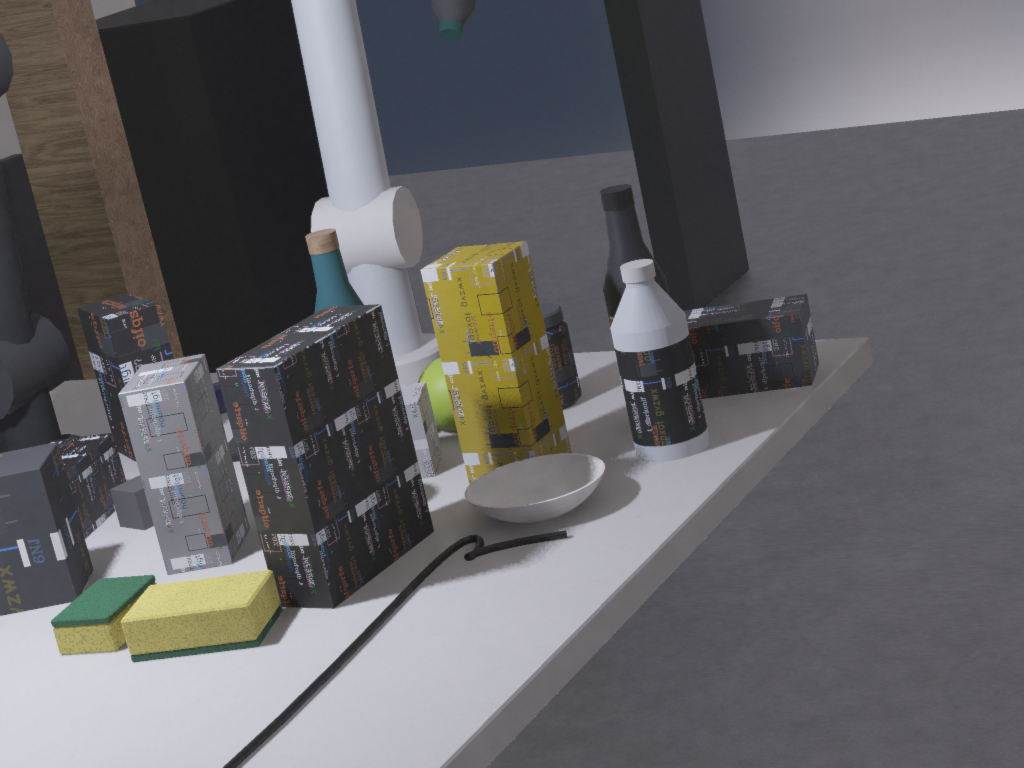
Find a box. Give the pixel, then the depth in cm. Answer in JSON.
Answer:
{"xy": [753, 346], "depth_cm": 208.2}

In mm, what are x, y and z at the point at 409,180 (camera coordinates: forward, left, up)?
(7252, 343, 680)

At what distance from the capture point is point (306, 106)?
186.93 inches

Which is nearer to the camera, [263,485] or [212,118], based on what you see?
[263,485]

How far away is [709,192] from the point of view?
5022 mm

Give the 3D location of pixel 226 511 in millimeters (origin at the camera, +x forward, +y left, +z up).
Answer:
(1950, 257, -115)

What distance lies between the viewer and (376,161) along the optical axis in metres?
2.325

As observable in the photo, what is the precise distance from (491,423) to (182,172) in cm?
270.0

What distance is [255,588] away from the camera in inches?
69.12

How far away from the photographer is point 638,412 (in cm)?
195.6

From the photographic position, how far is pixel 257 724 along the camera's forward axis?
1.593 meters

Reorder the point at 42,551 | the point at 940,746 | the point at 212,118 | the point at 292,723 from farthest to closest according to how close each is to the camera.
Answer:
the point at 212,118 > the point at 940,746 > the point at 42,551 > the point at 292,723

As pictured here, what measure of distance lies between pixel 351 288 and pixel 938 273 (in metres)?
2.951

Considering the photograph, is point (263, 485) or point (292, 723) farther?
point (263, 485)

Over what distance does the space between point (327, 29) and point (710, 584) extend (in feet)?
4.639

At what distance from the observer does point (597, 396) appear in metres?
2.192

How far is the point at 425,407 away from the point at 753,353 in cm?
31.9

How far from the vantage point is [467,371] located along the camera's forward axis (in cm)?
196.4
